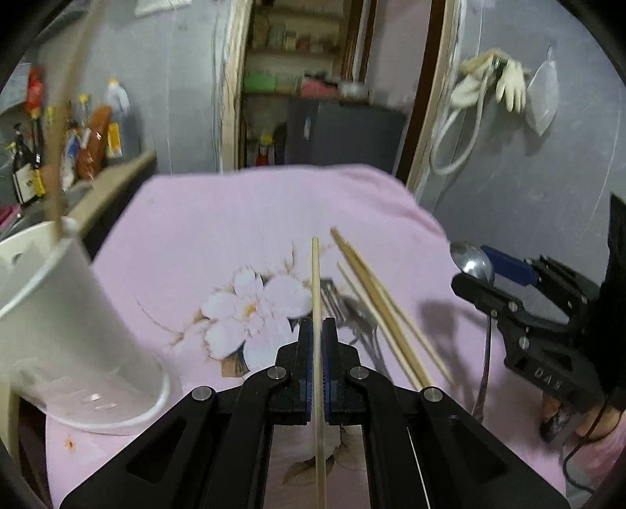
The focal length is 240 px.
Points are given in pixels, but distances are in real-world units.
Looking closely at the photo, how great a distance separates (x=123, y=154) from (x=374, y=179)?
2.062 ft

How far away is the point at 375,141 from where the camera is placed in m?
1.078

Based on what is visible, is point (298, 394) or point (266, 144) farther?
point (266, 144)

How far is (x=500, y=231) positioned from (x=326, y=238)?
2.307 ft

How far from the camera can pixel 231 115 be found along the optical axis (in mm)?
562

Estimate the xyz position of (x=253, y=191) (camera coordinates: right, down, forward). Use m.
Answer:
(-0.092, -0.109, 0.343)

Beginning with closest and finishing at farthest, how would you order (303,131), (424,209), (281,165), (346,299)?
(346,299) → (424,209) → (303,131) → (281,165)

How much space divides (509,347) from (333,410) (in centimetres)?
11.4

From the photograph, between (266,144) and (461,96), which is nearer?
(461,96)

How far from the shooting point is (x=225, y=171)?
672 mm

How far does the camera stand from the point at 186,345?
0.160m

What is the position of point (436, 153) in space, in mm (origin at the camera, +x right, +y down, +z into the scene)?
(473, -427, 771)

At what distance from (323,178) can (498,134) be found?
0.693 metres

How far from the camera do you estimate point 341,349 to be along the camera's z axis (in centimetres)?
9.4

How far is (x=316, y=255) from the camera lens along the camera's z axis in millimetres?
156

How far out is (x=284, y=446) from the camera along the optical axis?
4.49 inches

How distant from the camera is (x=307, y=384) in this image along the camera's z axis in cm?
7.6

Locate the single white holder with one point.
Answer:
(70, 312)
